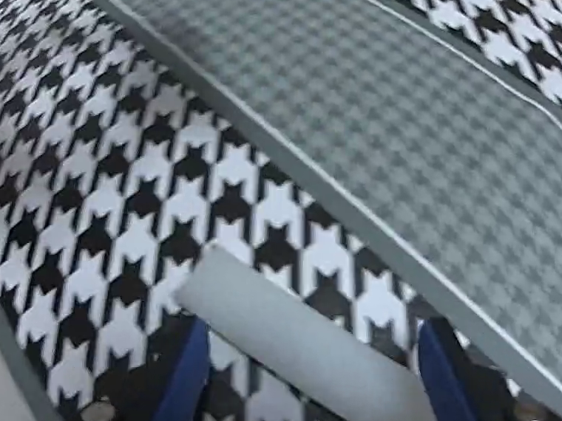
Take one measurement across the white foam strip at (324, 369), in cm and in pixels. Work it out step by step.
Real size ≈ 2.3 cm
Endpoints: (307, 396), (349, 332)
Size in pixels = √((349 - 307)² + (396 - 332)²) = 77 px
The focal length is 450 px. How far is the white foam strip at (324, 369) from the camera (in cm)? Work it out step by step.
Distance = focal length × real size / size in pixels = 450 × 2.3 / 77 = 13.4 cm
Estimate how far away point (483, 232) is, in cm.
15.9
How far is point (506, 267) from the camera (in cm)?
15.2
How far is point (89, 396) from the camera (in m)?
0.12
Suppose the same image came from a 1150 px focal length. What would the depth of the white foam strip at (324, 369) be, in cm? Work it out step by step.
Distance = focal length × real size / size in pixels = 1150 × 2.3 / 77 = 34.4 cm
